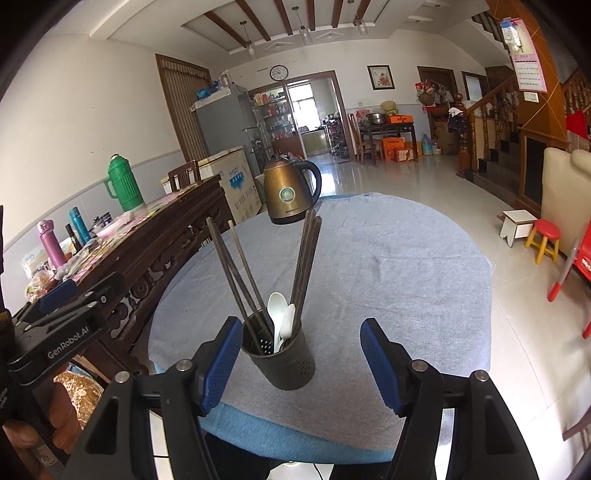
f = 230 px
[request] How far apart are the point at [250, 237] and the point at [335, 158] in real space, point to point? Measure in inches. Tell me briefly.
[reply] The Euclidean distance from the point at [250, 237] to the point at [335, 158] measures 178.7 inches.
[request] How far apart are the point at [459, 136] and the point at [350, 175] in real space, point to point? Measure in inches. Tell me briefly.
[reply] The Euclidean distance from the point at [459, 136] to the point at [350, 175] measures 73.6 inches.
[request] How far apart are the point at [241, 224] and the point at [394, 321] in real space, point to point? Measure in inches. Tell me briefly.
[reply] The Euclidean distance from the point at [241, 224] to the point at [394, 321] measures 28.3 inches.
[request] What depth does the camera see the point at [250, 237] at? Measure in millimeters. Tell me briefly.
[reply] The point at [250, 237] has a depth from the camera of 753 millimeters.
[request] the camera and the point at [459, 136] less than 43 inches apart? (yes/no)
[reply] no
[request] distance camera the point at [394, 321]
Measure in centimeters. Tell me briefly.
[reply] The camera is separated from the point at [394, 321] by 33.9 centimeters.
